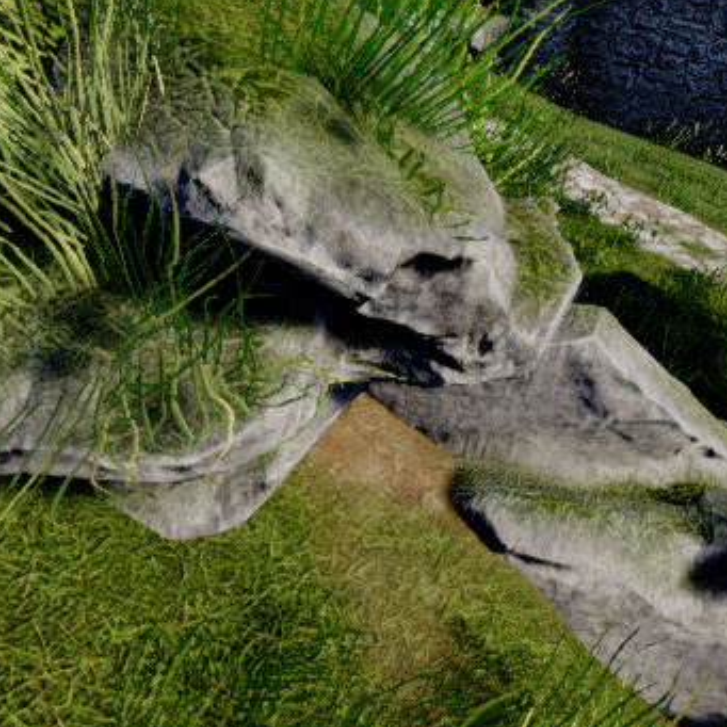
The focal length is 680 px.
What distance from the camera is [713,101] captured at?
16951mm

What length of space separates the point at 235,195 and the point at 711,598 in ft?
9.08

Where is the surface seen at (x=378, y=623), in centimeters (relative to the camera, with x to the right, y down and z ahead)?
(5, 85, 240)

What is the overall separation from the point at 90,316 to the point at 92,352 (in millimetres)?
112

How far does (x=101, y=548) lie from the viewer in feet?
7.02

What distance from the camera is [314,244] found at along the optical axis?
66.0 inches

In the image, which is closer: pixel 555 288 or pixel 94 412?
pixel 94 412

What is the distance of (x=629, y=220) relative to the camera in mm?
9633

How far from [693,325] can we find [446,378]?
21.8ft

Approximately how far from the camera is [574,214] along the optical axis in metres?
9.60

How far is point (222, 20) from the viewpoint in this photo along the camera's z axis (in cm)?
220

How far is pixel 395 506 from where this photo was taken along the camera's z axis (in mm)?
2871

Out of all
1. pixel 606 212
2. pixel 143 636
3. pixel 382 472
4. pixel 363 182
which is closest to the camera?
pixel 363 182

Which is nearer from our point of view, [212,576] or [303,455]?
[212,576]

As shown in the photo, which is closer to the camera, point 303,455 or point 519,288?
point 519,288

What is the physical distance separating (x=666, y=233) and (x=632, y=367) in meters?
7.41

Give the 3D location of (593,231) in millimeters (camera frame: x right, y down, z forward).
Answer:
(3166, -1862, 9316)

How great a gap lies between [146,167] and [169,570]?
1234 millimetres

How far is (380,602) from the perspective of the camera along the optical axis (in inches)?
97.1

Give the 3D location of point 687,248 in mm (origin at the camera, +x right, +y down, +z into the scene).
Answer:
(4433, -1621, 9318)

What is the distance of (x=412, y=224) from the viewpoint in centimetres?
191

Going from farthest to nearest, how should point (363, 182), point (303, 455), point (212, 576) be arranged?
point (303, 455)
point (212, 576)
point (363, 182)

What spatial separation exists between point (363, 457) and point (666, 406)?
4.59 feet
